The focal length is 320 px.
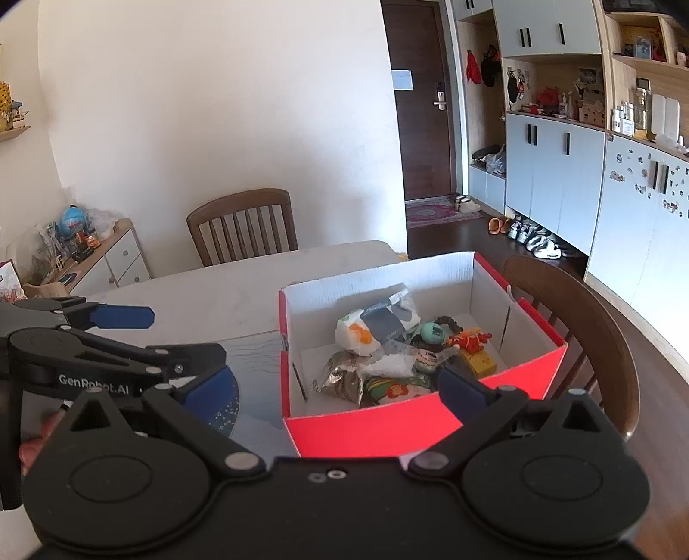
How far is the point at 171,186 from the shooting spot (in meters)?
1.222

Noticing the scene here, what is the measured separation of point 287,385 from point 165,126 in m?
1.315

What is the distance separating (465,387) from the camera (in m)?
0.101

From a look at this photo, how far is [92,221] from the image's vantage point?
3.639 feet

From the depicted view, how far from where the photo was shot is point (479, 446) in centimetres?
6.1

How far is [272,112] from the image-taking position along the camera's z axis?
1.143 metres

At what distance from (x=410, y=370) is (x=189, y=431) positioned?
0.970ft

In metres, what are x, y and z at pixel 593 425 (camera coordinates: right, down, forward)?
(0.069, 0.035, 0.061)

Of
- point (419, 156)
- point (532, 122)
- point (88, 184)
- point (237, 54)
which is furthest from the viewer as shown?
point (419, 156)

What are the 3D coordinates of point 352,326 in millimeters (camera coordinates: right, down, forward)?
(16, 37, 372)

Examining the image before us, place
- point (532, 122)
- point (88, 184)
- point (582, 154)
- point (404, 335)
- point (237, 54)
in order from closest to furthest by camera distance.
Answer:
point (404, 335) → point (237, 54) → point (88, 184) → point (582, 154) → point (532, 122)

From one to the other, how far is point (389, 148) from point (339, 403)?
1.226 m

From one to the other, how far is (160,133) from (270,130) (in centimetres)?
48.5

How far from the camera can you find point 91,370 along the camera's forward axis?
0.100m

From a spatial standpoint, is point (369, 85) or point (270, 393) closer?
point (270, 393)

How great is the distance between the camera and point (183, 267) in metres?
1.428

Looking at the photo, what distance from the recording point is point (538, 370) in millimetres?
257

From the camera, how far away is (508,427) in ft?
0.228

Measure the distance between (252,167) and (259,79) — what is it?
0.386 m

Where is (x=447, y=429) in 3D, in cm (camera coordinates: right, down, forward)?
(10.8, 13.4, 28.4)

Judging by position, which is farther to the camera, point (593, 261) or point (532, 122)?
point (532, 122)

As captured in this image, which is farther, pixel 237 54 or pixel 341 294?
pixel 237 54

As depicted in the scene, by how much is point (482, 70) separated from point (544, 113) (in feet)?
2.853
